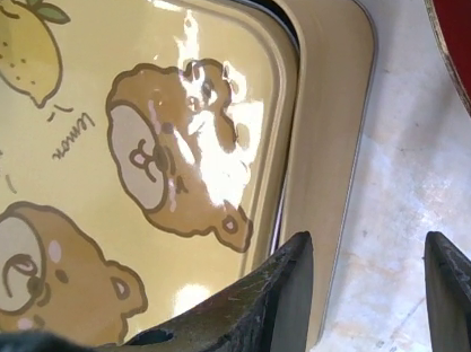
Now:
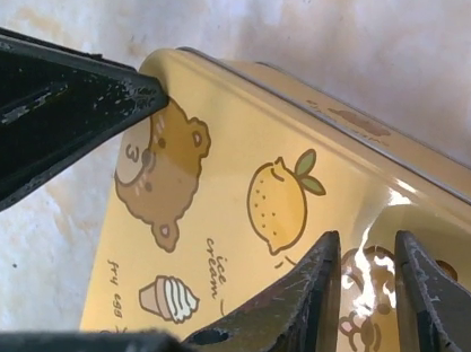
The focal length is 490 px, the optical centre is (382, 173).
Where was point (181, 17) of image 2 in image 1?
out of view
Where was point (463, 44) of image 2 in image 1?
out of view
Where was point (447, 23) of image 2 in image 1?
out of view
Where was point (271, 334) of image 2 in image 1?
on the gripper
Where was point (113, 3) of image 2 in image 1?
out of view
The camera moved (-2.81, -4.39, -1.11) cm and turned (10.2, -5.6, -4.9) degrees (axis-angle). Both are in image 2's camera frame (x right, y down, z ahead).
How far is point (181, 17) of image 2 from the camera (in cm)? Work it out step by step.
Same point in image 1: out of view, so can't triangulate
Depth by eye ~ 27.2 cm
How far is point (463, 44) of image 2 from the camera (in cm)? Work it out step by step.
Same point in image 1: out of view, so can't triangulate
Depth by eye ~ 20.5 cm
